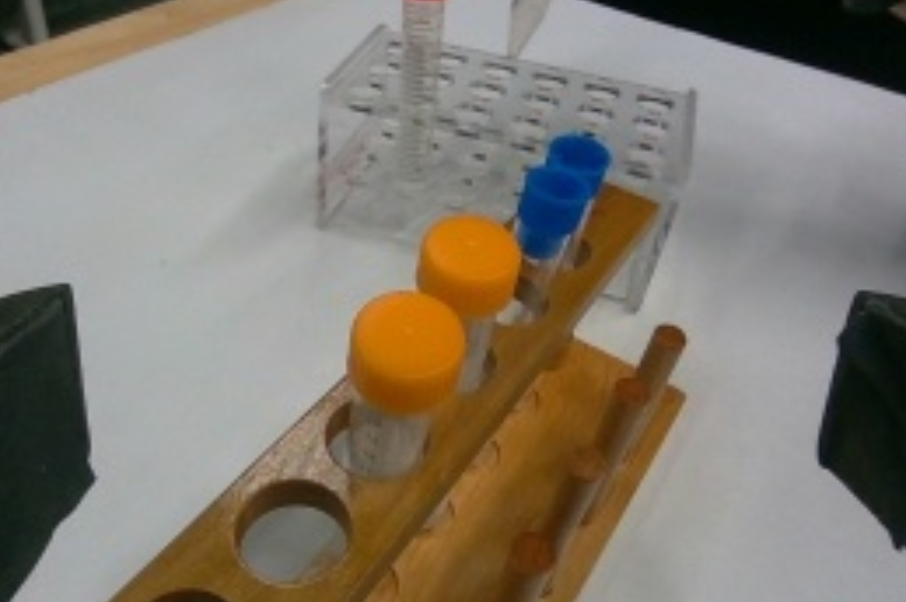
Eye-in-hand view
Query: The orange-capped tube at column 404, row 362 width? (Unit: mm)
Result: 19 millimeters.
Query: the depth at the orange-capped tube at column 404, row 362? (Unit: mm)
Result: 132 millimeters.
